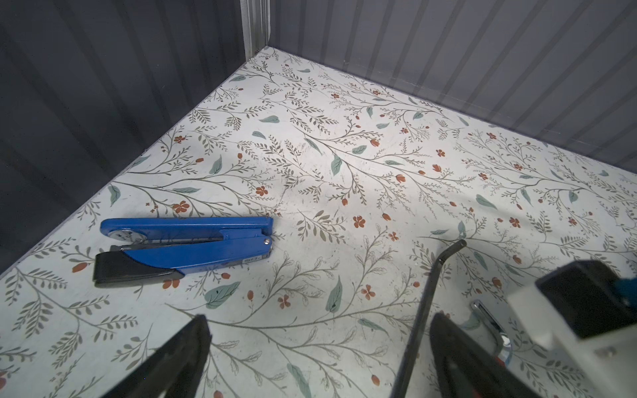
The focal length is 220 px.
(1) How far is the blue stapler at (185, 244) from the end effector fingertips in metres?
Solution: around 0.165 m
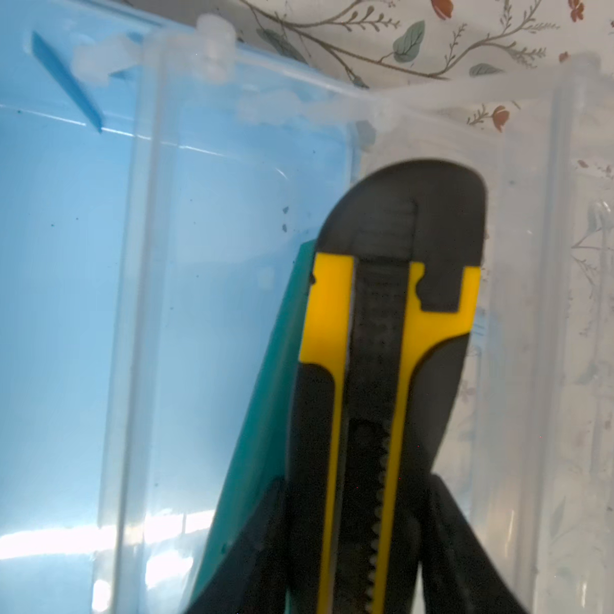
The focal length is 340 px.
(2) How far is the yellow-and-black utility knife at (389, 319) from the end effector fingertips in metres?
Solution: around 0.054 m
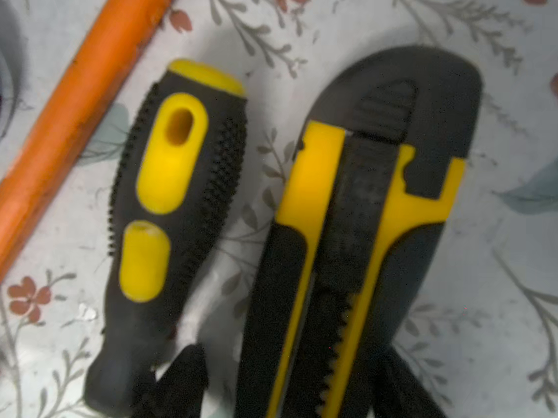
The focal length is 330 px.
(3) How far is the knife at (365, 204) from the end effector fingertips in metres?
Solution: around 0.052 m
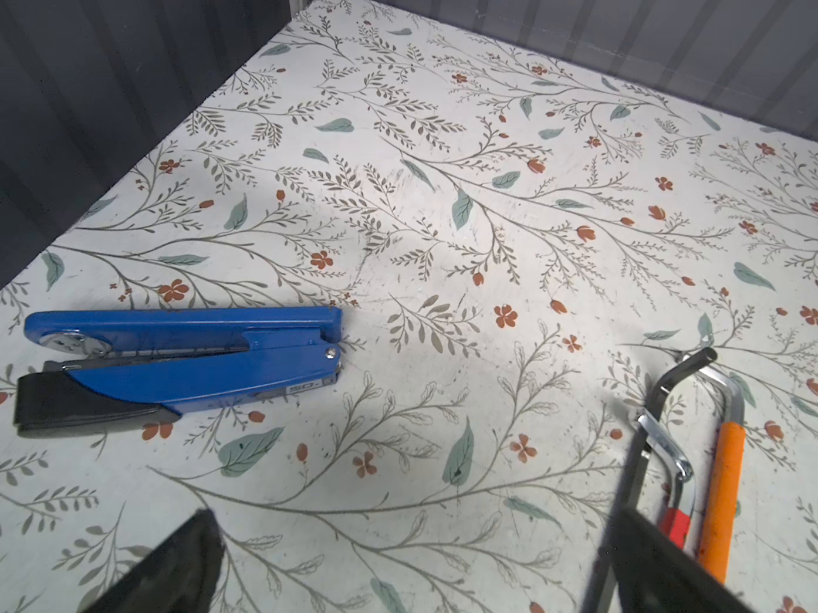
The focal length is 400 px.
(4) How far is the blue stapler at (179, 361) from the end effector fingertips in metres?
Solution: around 0.153 m
